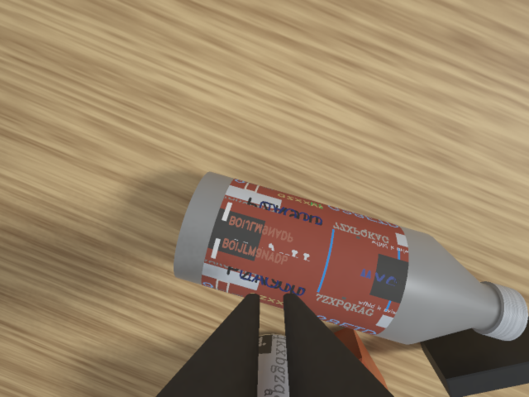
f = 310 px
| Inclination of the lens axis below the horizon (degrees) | 76 |
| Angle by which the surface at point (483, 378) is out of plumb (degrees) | 89 |
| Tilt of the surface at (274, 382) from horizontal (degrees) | 90 |
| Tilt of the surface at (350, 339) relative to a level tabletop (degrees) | 90 |
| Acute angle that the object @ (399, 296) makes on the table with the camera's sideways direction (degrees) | 15 |
